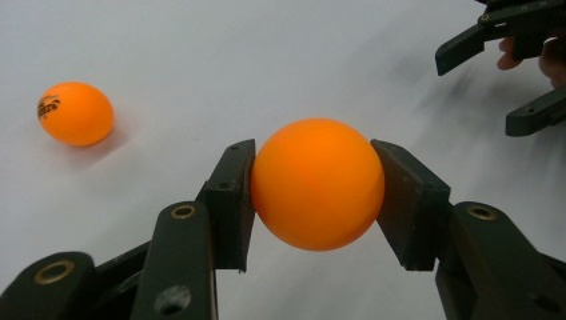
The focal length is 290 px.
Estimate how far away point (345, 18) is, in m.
0.32
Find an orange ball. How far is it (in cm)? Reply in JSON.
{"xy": [75, 114], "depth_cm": 17.0}
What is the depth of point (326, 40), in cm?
29.5
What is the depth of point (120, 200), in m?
0.18
